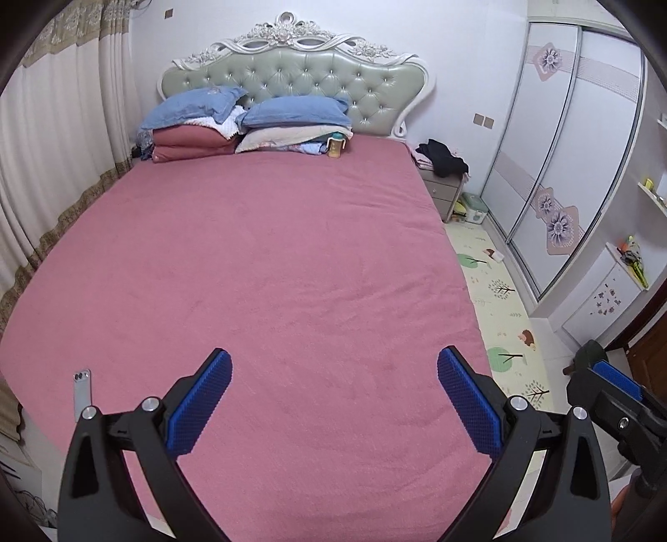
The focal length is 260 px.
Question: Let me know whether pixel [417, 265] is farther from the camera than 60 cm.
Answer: Yes.

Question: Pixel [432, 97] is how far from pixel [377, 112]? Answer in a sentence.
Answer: Pixel [432, 97] lies at a distance from pixel [377, 112] of about 48.6 cm.

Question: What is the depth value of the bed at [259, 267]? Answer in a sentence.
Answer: Along the camera's viewing axis, the bed at [259, 267] is 73.5 cm out.

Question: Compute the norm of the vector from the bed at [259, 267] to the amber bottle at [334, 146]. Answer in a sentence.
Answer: The distance from the bed at [259, 267] to the amber bottle at [334, 146] is 95.4 cm.

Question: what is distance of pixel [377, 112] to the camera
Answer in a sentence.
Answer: Pixel [377, 112] sits 152.9 cm from the camera.

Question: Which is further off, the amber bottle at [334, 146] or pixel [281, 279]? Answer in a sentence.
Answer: Between the amber bottle at [334, 146] and pixel [281, 279], the object deeper in the scene is the amber bottle at [334, 146].

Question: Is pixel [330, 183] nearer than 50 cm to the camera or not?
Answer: No.

